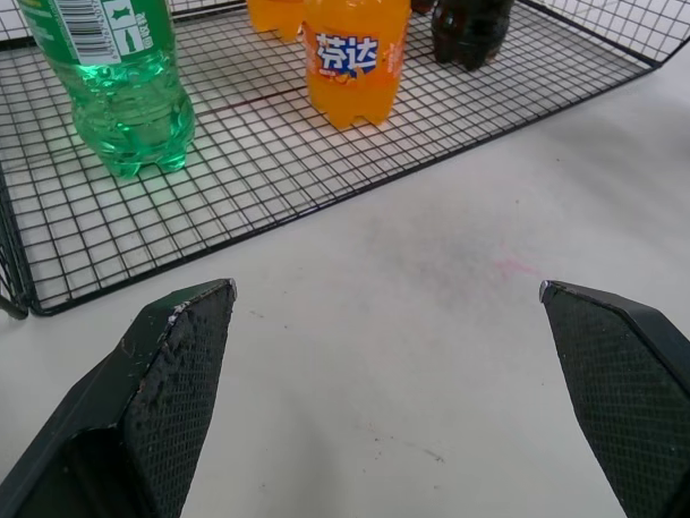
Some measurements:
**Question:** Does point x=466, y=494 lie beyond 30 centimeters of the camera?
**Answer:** no

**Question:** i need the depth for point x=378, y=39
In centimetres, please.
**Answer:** 24.4

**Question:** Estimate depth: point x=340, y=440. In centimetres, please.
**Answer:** 16.2

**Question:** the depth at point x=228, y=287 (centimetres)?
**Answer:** 9.9

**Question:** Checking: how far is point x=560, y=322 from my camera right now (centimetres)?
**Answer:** 9.5

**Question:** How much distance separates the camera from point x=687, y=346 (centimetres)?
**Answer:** 6.6

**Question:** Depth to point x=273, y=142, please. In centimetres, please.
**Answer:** 27.9

